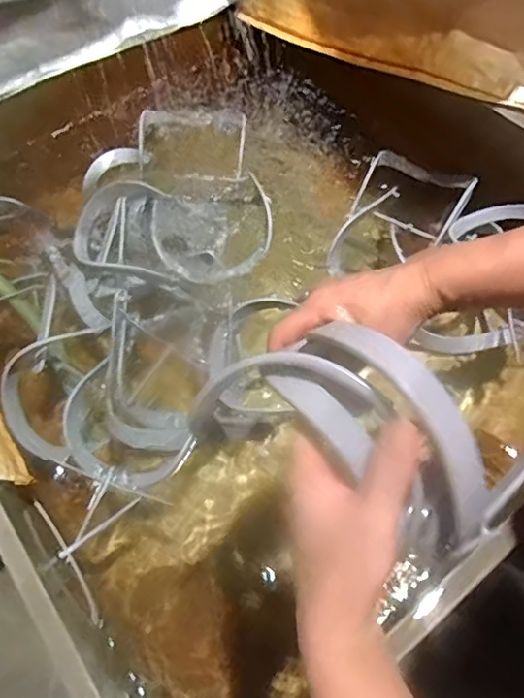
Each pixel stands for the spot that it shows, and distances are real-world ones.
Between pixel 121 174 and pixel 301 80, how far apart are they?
34.7 cm

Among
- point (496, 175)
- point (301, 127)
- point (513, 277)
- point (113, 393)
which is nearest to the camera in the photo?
point (513, 277)

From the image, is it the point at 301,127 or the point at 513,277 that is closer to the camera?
the point at 513,277

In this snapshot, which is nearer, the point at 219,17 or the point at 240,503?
the point at 240,503

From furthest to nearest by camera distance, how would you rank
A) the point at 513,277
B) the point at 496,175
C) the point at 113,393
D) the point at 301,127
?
the point at 301,127 → the point at 496,175 → the point at 113,393 → the point at 513,277

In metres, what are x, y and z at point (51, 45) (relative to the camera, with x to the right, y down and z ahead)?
(-0.327, -0.474, 0.853)

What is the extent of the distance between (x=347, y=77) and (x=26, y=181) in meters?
0.545

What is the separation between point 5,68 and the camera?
0.836 meters

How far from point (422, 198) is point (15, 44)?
676 mm

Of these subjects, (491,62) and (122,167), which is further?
(122,167)

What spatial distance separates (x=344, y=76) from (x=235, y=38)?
202 millimetres

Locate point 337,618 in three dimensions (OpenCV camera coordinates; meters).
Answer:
(0.036, 0.131, 0.265)

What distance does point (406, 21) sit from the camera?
33.81 inches

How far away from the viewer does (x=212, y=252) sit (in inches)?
30.99

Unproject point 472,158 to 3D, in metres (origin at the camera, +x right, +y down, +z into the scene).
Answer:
(0.317, -0.288, 0.825)

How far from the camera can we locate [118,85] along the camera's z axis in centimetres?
94.2

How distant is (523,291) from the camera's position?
34.4cm

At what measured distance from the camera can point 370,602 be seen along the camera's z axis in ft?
0.882

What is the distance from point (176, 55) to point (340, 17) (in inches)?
11.14

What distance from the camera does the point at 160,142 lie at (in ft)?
2.966

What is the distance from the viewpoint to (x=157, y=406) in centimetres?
76.5

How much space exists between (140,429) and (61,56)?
0.598 meters

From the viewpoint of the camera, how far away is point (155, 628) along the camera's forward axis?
0.654 metres
